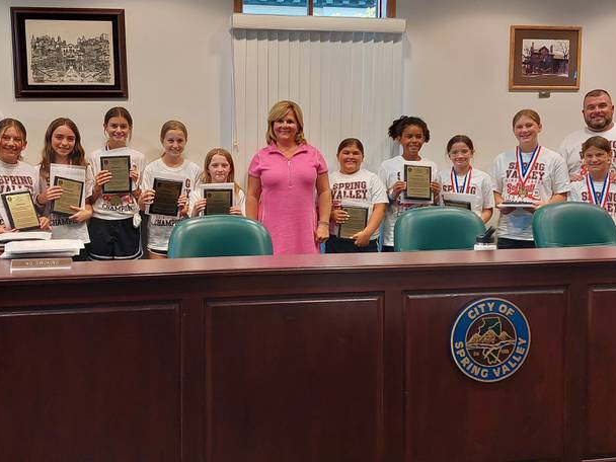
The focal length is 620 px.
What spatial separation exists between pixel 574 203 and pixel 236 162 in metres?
2.32

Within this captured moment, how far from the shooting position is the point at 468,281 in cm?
230

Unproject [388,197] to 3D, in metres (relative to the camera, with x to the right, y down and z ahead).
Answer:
(0.58, -0.24, 4.53)

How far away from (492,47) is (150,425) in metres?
4.19

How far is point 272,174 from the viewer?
4.01 meters

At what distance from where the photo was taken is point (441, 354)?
2.28m

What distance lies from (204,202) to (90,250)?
2.64 feet

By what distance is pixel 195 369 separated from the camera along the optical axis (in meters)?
2.09

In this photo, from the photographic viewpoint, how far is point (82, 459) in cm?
200

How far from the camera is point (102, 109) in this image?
14.4 feet

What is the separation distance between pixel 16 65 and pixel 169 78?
105 cm

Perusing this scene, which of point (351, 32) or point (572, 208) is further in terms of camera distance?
point (351, 32)

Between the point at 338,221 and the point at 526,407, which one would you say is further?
the point at 338,221

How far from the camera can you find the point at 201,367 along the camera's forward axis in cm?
210

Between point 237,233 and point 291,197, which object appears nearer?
point 237,233

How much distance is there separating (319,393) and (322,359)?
0.12m

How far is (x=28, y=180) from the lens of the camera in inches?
143

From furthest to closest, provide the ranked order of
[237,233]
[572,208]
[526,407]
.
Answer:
[572,208] > [237,233] > [526,407]

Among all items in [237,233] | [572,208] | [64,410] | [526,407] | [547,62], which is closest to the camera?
[64,410]

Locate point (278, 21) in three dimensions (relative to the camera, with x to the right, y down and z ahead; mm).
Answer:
(-219, -1526, 4542)

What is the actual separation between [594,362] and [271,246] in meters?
1.38

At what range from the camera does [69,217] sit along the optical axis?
376 cm

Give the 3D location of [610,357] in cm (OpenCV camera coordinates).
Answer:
(114, 48, 242)
